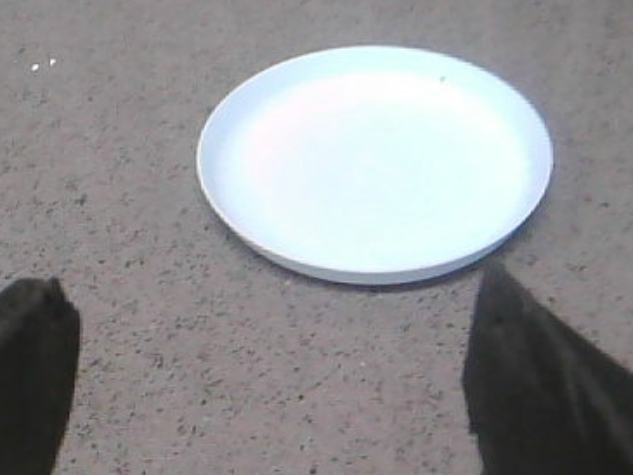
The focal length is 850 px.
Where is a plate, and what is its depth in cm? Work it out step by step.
Position in the image: (370, 165)
Edge pixels: (198, 164), (552, 164)
Span in the image = 552 - 198 = 354 px
Real span: about 18.1 cm
Depth = focal length * real span / span in the image = 850 * 18.1 / 354 = 43.5 cm
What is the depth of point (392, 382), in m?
0.36
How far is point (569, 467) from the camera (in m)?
0.09
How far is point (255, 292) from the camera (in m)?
0.40
